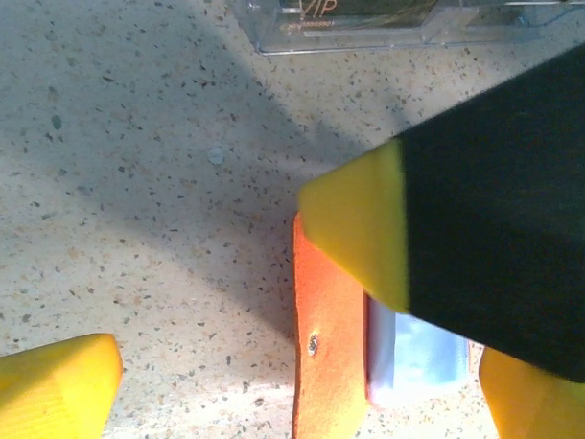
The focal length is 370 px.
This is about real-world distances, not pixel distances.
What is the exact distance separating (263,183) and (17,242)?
0.102 meters

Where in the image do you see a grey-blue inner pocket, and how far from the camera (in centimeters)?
(418, 359), 19.8 centimeters

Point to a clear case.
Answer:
[341, 14]

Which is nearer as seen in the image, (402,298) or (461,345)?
(402,298)

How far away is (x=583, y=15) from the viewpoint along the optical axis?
26.3 cm

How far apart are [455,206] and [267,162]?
123 millimetres

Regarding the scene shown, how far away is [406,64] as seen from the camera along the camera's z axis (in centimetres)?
20.8

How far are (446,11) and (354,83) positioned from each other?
70mm

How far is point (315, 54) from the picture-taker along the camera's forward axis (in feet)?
0.618

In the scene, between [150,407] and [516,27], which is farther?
[516,27]

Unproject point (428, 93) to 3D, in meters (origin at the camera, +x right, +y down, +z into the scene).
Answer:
(0.078, -0.073, 0.214)

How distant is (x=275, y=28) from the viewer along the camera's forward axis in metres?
0.180

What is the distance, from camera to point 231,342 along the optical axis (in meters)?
0.174

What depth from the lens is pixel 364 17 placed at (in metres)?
0.187

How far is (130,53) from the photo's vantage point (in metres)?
0.157

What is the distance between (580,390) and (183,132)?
0.515 feet

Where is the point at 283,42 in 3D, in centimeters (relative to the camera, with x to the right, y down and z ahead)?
(-0.4, -8.7, 18.2)

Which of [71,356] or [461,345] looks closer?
[71,356]

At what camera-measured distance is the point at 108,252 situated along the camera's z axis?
15.5 centimetres
